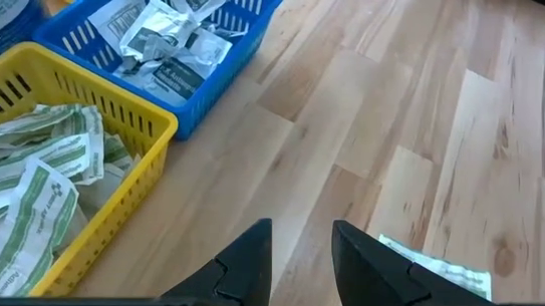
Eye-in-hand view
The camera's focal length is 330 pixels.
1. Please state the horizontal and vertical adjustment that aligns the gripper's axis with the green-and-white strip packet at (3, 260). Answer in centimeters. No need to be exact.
14 cm to the left and 3 cm down
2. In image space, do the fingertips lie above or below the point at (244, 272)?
above
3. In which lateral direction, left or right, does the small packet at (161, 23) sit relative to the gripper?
left
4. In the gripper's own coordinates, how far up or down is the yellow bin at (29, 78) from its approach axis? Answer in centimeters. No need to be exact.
5 cm up
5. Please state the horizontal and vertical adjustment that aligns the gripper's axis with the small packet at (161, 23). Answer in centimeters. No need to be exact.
10 cm to the left and 9 cm up
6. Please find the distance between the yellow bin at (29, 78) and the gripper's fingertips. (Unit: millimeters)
212 mm
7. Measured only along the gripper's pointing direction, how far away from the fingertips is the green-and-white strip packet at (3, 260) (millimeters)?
36 mm
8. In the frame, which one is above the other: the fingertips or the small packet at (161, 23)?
the small packet at (161, 23)
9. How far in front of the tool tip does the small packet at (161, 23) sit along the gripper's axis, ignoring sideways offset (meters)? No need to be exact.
0.17 m
